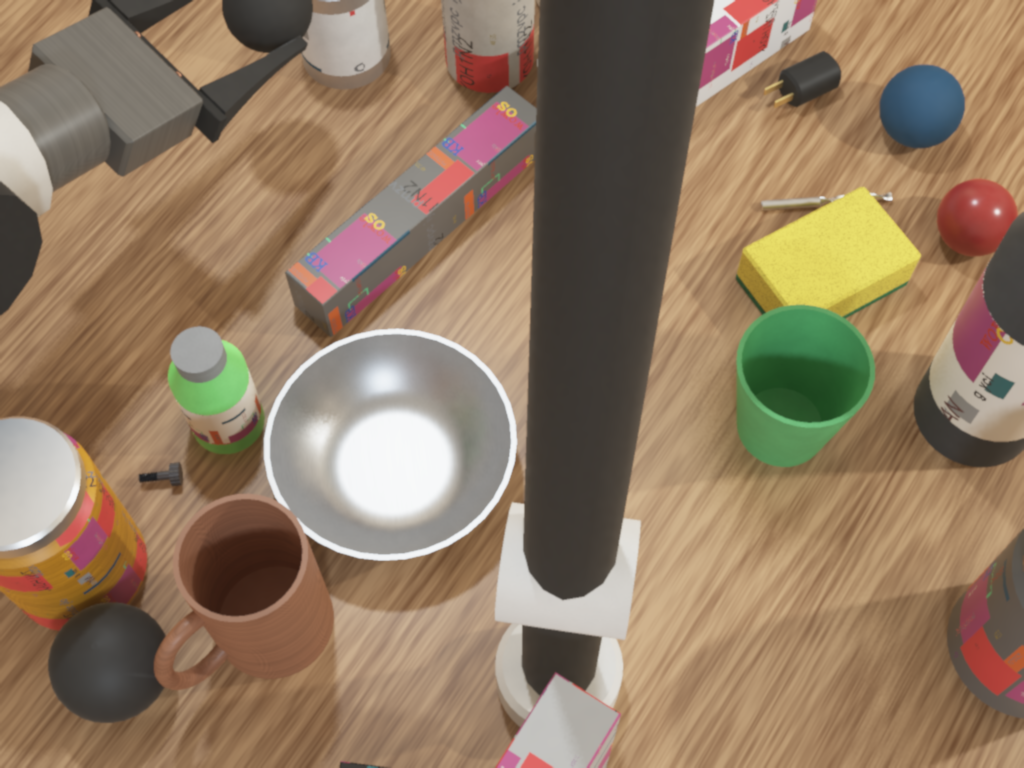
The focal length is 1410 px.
camera-to-charger at (807, 80) distance: 981 mm.
the spot at pixel (793, 422) or the spot at pixel (555, 13) in front: The spot at pixel (555, 13).
greater camera distance (the ball at (106, 662), the spot at pixel (863, 36)): The spot at pixel (863, 36).
distance camera to the mug at (242, 579): 844 mm.
sensor-to-spot at pixel (547, 486) distance: 532 mm.
estimated depth of the spot at pixel (953, 443): 864 mm.
